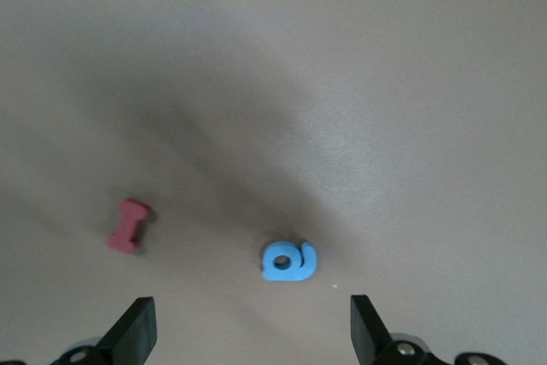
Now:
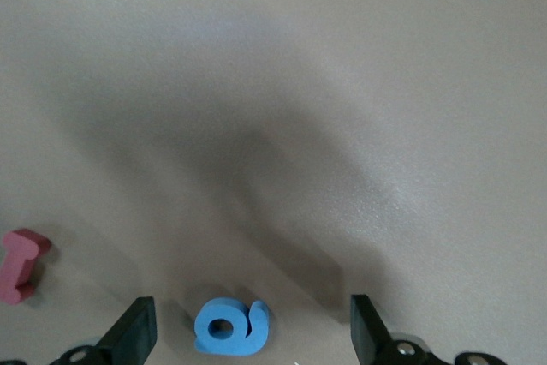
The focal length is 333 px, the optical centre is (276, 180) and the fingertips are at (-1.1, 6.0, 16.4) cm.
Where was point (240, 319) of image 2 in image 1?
[296, 254]
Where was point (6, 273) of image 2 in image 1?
[122, 230]
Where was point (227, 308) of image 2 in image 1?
[286, 247]
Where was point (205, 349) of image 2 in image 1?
[271, 277]
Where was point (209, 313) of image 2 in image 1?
[273, 251]
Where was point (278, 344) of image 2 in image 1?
[323, 271]
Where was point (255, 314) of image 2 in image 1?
[306, 251]
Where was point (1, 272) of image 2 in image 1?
[118, 229]
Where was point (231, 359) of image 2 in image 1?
[290, 283]
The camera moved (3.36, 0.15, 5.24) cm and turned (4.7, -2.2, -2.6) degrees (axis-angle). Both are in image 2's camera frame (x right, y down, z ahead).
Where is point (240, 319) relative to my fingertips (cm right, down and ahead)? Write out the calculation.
Same point in image 1: (296, 254)
Lens distortion: small
With the camera's turn undone = (296, 254) rotated by (-4.7, 2.2, 2.6) degrees = (305, 285)
Disparity in x = 305 - 240 = 65 px
Pixels from centre = 305 - 276 = 29 px
Depth = (focal length × move right - pixels from centre × move ahead) / disparity = (333 × 3.36 - 29 × 5.24) / 65 = (1118.88 - 151.96) / 65 = 966.92 / 65 = 14.9 cm
Right of the camera = (x - centre x) × depth / focal length = (240 - 276) × 14.9 / 333 = -1.6 cm
Down from the camera = (y - centre y) × depth / focal length = (319 - 180) × 14.9 / 333 = 6.2 cm
From the fingertips = (right, down, depth) - fingertips = (-1.6, 6.2, 14.9) - (-1.1, 6.0, 16.4) = (-0.5, 0.2, -1.5) cm
Would the fingertips close on that exact spot? yes
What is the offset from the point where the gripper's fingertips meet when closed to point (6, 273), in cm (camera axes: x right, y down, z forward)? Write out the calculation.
Same point in image 1: (122, 230)
Lens distortion: small
With the camera's turn undone = (122, 230) rotated by (-4.7, 2.2, 2.6) degrees = (132, 250)
Disparity in x = 132 - 6 = 126 px
Pixels from centre = 132 - 276 = -144 px
Depth = (focal length × move right - pixels from centre × move ahead) / disparity = (333 × 3.36 - (-144) × 5.24) / 126 = (1118.88 - (-754.56)) / 126 = 1873.44 / 126 = 14.9 cm
Right of the camera = (x - centre x) × depth / focal length = (6 - 276) × 14.9 / 333 = -12.1 cm
Down from the camera = (y - centre y) × depth / focal length = (273 - 180) × 14.9 / 333 = 4.2 cm
From the fingertips = (right, down, depth) - fingertips = (-12.1, 4.2, 14.9) - (-1.1, 6.0, 16.4) = (-11.0, -1.8, -1.5) cm
Would the fingertips close on that exact spot? no
